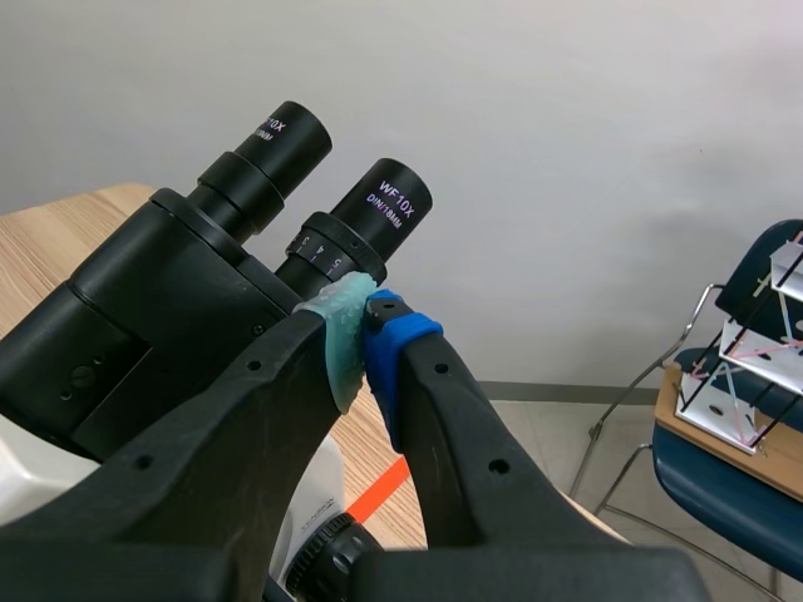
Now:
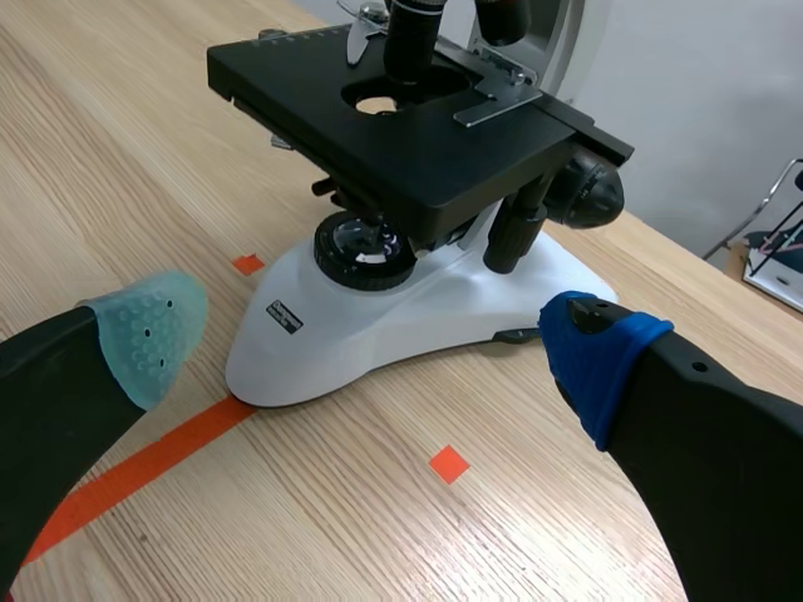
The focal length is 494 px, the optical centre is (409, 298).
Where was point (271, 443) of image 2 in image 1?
out of view
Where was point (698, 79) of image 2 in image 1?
[608, 209]
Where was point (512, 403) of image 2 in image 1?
out of view
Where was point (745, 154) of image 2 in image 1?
[669, 270]
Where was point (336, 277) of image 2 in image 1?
out of view
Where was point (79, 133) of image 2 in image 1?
out of view
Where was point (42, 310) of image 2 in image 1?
out of view
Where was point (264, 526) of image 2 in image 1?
out of view
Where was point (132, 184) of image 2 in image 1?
out of view
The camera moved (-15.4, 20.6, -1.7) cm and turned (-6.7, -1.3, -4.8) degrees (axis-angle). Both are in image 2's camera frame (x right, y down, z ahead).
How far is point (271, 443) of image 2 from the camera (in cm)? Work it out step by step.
Match in image 1: out of view, so can't triangulate
Depth ~ 28.9 cm
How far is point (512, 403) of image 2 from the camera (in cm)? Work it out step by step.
Match in image 1: out of view, so can't triangulate
Depth ~ 34.5 cm
